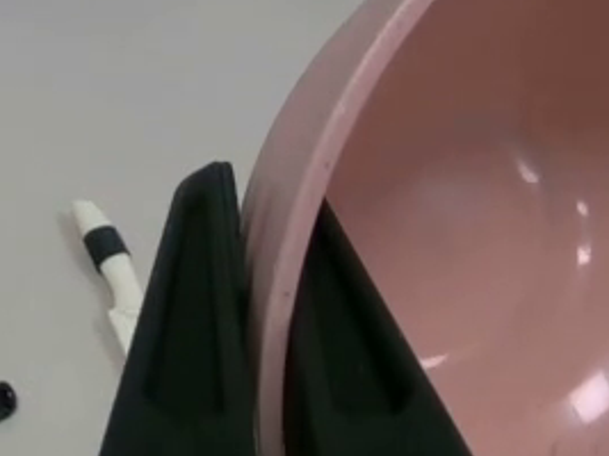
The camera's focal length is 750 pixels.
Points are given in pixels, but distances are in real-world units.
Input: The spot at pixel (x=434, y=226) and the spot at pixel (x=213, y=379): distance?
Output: 9 cm
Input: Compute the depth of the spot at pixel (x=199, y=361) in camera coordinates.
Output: 8 cm
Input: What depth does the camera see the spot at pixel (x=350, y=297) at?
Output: 9 cm
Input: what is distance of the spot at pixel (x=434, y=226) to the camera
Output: 16 cm
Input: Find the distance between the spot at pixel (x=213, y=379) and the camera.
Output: 8 cm
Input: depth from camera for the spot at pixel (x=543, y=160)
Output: 17 cm
